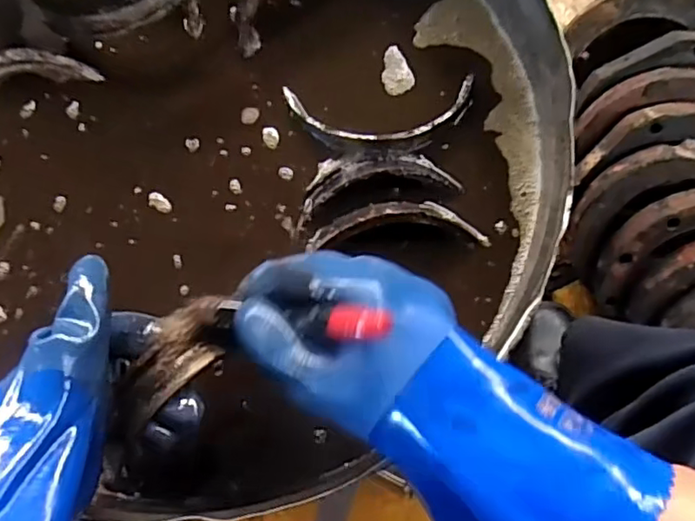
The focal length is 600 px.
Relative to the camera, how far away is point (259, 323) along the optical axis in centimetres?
33.0

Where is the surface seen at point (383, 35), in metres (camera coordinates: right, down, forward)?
(0.032, -0.202, 0.537)

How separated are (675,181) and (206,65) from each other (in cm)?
53.5

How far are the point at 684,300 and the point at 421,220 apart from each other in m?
0.386

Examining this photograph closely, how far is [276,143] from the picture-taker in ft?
1.683

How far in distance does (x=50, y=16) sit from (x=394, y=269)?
0.409m

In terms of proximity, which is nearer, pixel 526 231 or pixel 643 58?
pixel 526 231

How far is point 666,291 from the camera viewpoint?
680 mm

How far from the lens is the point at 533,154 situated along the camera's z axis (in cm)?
50.2

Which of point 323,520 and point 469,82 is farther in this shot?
point 323,520

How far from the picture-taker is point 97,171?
0.511m

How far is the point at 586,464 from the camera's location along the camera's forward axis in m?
0.273

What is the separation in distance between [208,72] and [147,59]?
0.191 ft

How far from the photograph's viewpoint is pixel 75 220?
49.9 cm

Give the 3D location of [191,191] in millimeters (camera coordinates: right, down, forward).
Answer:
(-131, -58, 504)

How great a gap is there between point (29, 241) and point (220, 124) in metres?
0.185

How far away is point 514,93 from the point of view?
1.711 feet

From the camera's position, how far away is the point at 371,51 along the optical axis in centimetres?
53.4

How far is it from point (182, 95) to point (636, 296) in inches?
21.62

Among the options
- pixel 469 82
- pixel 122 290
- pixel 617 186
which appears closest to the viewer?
pixel 122 290

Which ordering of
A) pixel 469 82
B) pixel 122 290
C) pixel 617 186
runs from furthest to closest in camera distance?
pixel 617 186, pixel 469 82, pixel 122 290

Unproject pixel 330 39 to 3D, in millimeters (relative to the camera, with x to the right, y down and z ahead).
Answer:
(-15, -199, 539)

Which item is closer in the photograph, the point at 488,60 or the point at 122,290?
the point at 122,290
